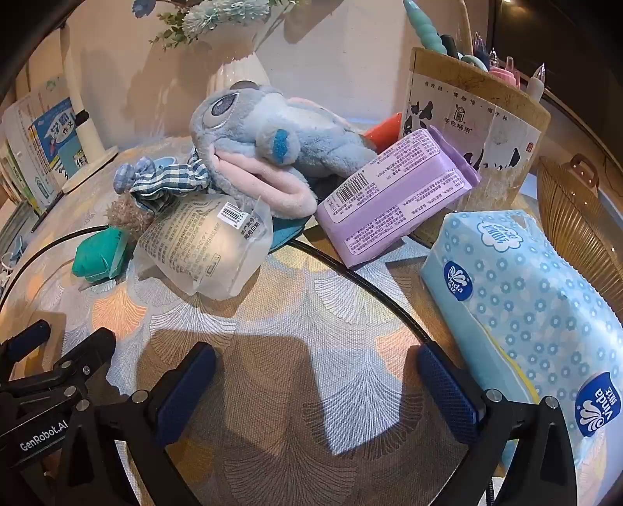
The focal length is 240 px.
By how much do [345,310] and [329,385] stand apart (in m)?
0.040

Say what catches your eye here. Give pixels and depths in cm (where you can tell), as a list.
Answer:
- grey plush (272,143): 10.8 cm
- tissue pack (534,307)

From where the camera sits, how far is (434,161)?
99 millimetres

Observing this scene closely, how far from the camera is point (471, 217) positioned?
0.091 metres

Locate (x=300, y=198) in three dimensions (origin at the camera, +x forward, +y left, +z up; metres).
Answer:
(0.121, 0.007, 0.040)

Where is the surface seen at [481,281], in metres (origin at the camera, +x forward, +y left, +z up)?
(0.083, -0.070, -0.002)

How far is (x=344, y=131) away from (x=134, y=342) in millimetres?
175

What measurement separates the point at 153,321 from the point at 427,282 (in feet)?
0.522

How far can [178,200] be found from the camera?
0.103 meters

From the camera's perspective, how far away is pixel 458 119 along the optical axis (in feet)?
0.279

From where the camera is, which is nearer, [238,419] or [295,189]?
[238,419]

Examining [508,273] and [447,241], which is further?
[447,241]

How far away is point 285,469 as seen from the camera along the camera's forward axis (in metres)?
0.077

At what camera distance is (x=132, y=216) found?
112 mm

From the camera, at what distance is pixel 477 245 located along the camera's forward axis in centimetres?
8.4

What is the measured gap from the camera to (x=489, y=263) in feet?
0.258

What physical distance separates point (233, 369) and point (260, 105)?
14.1cm
